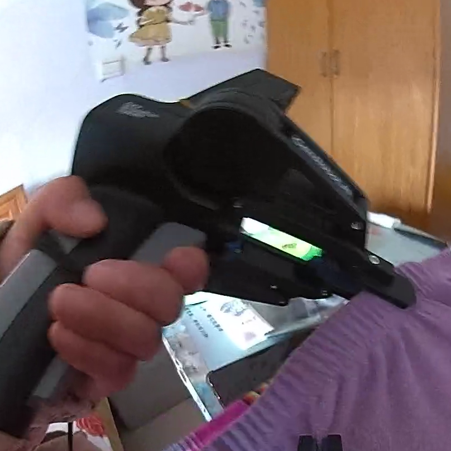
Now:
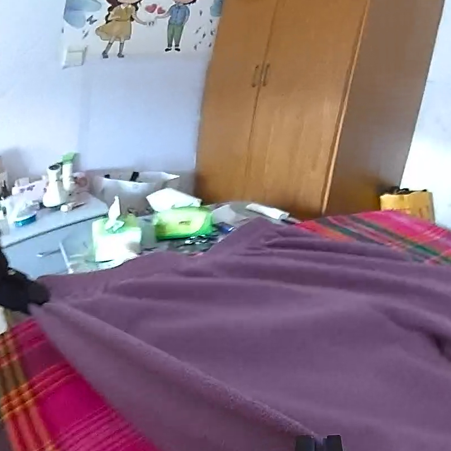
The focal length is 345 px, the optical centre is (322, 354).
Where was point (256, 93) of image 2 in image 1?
[329, 83]
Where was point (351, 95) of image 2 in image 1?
[442, 79]
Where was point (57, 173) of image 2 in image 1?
hidden
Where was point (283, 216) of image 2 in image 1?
[398, 225]
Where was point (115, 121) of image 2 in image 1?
hidden
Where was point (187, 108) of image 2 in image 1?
hidden
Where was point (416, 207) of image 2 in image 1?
out of view
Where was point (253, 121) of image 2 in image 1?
[331, 115]
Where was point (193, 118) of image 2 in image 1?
hidden
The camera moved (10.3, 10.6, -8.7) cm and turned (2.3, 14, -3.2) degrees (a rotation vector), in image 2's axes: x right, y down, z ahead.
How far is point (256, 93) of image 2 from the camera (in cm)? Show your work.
In image 1: (329, 83)
Lens distortion: too large to triangulate
Estimated depth ≈ 103.6 cm
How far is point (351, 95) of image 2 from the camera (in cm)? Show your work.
In image 1: (442, 79)
Lens distortion: too large to triangulate
Estimated depth ≈ 88.5 cm
